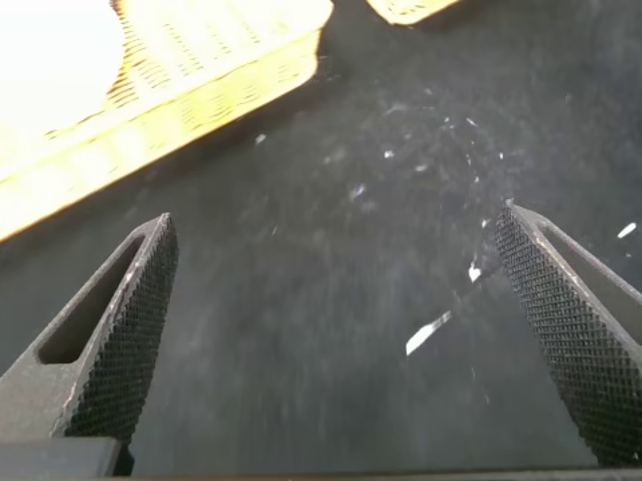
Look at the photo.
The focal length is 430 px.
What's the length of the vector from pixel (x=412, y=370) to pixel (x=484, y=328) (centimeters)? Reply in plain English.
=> Measured in 3D, the distance from pixel (x=412, y=370) to pixel (x=484, y=328) is 6.6 cm.
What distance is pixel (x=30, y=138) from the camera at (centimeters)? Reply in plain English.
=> Relative to the camera, pixel (x=30, y=138) sits at a depth of 31.8 cm.
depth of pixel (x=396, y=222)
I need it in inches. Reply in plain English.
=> Along the camera's viewing axis, pixel (x=396, y=222) is 13.6 in out.
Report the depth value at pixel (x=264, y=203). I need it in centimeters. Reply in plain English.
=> The camera is separated from pixel (x=264, y=203) by 33.5 cm.
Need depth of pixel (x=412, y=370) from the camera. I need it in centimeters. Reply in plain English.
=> The camera is separated from pixel (x=412, y=370) by 31.0 cm.
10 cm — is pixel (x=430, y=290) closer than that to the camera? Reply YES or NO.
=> NO
